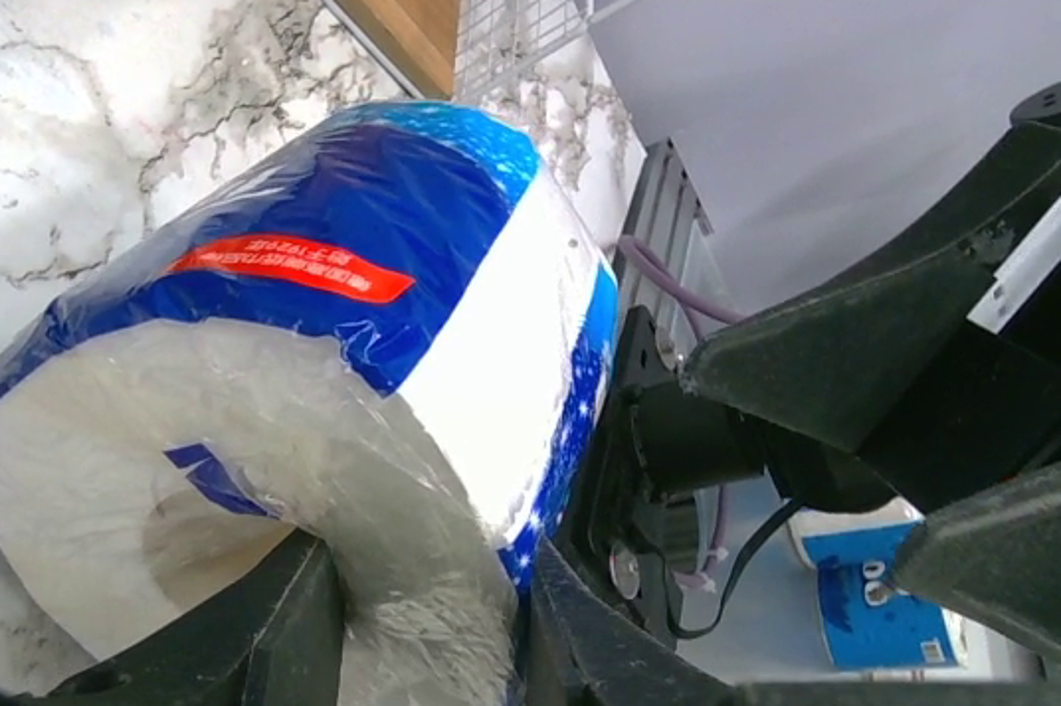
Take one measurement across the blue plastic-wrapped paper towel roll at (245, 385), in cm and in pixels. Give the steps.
True size ≈ 9.1 cm
Opposite edges: (34, 325), (569, 478)
Size in the image = √((569 - 34)² + (478 - 325)²) = 556 px
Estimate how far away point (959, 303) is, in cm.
21.2
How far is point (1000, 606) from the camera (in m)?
0.15
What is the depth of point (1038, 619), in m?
0.15
